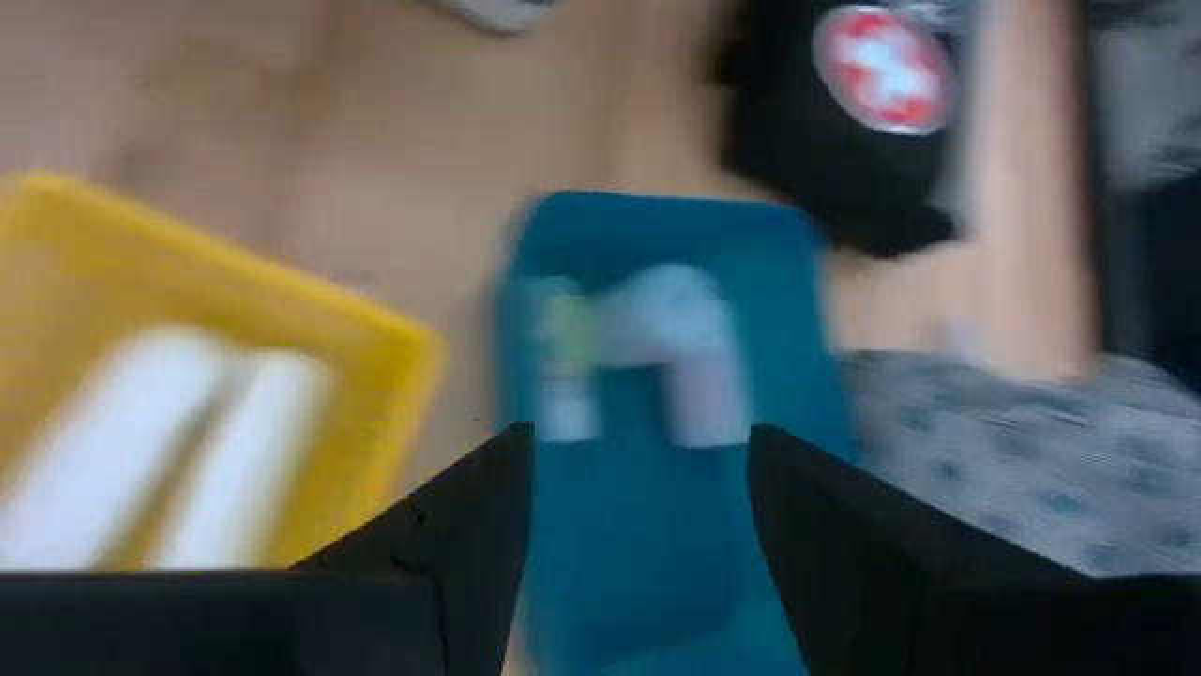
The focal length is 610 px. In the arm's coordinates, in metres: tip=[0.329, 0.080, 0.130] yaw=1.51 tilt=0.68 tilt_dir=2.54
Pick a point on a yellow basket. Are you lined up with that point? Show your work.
Yellow basket: pixel (109, 271)
Spot straight below the gripper: (480, 458)
Offset right in the image ≈ -0.125 m
Offset up in the image ≈ 0.056 m
Image right, in the arm's axes = (cos(yaw), sin(yaw)) = (cos(1.51), sin(1.51)) = (0.061, 0.998)
Image up, in the arm's axes = (-sin(yaw), cos(yaw)) = (-0.998, 0.061)
Move = offset right × image right + offset up × image up = -0.125 × (0.061, 0.998) + 0.056 × (-0.998, 0.061) = (-0.064, -0.121) m
Target = tip + move = (0.329, 0.080) + (-0.064, -0.121) = (0.265, -0.041) m
Distance to move = √((-0.064)² + (-0.121)²) = 0.137 m
Lined up (within 0.02 m)? 0.137 ≥ 0.02, so no
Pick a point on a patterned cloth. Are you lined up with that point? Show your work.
Patterned cloth: pixel (1061, 462)
Spot straight below the gripper: (480, 458)
Offset right in the image ≈ 0.241 m
Offset up in the image ≈ -0.001 m
Image right, in the arm's axes = (cos(yaw), sin(yaw)) = (cos(1.51), sin(1.51)) = (0.061, 0.998)
Image up, in the arm's axes = (-sin(yaw), cos(yaw)) = (-0.998, 0.061)
Move = offset right × image right + offset up × image up = 0.241 × (0.061, 0.998) + (-0.001) × (-0.998, 0.061) = (0.016, 0.240) m
Target = tip + move = (0.329, 0.080) + (0.016, 0.240) = (0.345, 0.320) m
Distance to move = √(0.016² + 0.240²) = 0.241 m
Lined up (within 0.02 m)? 0.241 ≥ 0.02, so no
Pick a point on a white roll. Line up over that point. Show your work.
White roll: pixel (222, 519)
Spot straight below the gripper: (480, 458)
Offset right in the image ≈ -0.083 m
Offset up in the image ≈ -0.020 m
Image right, in the arm's axes = (cos(yaw), sin(yaw)) = (cos(1.51), sin(1.51)) = (0.061, 0.998)
Image up, in the arm's axes = (-sin(yaw), cos(yaw)) = (-0.998, 0.061)
Move = offset right × image right + offset up × image up = -0.083 × (0.061, 0.998) + (-0.020) × (-0.998, 0.061) = (0.015, -0.084) m
Target = tip + move = (0.329, 0.080) + (0.015, -0.084) = (0.344, -0.004) m
Distance to move = √(0.015² + (-0.084)²) = 0.085 m
Lined up already (within 0.02 m)? 0.085 ≥ 0.02, so no
